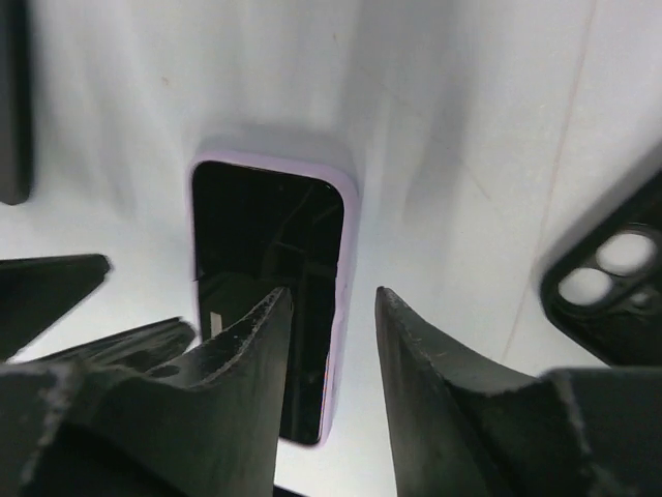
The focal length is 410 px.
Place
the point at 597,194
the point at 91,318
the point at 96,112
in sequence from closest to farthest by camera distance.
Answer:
the point at 597,194, the point at 96,112, the point at 91,318

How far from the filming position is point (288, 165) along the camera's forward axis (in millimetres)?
170

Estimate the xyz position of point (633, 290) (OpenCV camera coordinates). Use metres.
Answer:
(0.109, 0.017, 0.143)

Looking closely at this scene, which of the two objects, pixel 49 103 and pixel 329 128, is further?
pixel 49 103

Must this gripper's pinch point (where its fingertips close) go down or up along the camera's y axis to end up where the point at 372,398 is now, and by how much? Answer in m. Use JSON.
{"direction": "down", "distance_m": 0.062}

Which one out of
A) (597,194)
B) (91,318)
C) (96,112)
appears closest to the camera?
(597,194)

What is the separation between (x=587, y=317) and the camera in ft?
0.498

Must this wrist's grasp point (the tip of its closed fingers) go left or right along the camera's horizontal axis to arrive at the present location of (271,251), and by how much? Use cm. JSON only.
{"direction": "left", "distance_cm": 2.6}

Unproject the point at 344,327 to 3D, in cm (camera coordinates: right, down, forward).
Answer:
(0.7, 4.0, 19.4)

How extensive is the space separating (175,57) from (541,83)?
0.143 metres

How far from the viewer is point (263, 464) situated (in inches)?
3.68

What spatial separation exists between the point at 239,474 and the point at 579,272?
0.456ft

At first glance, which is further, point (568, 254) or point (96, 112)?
point (96, 112)

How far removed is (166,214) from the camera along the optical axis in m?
0.204

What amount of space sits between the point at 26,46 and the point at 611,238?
0.262 metres

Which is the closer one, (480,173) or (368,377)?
(480,173)

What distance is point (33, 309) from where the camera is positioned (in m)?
0.172

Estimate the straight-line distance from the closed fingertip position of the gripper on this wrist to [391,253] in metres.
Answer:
0.038

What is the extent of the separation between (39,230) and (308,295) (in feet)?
0.568

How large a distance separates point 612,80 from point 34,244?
0.978ft

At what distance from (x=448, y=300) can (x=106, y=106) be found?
18.2cm

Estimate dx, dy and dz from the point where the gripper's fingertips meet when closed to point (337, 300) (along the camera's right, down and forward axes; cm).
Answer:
(0.4, 0.9, 3.4)

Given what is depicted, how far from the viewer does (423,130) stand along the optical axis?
0.150 meters

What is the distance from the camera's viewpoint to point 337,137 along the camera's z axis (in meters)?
0.161

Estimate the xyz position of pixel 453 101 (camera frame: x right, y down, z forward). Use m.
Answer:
(0.044, -0.050, 0.143)

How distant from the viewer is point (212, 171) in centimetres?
17.6

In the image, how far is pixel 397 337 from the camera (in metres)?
0.096
